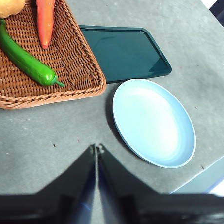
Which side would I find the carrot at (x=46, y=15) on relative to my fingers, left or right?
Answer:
left
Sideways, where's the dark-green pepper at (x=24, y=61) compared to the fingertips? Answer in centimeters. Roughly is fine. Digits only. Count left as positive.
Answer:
12
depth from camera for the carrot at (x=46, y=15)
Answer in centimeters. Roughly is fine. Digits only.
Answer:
43
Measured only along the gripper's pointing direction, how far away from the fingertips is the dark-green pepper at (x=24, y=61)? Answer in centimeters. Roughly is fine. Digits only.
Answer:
25
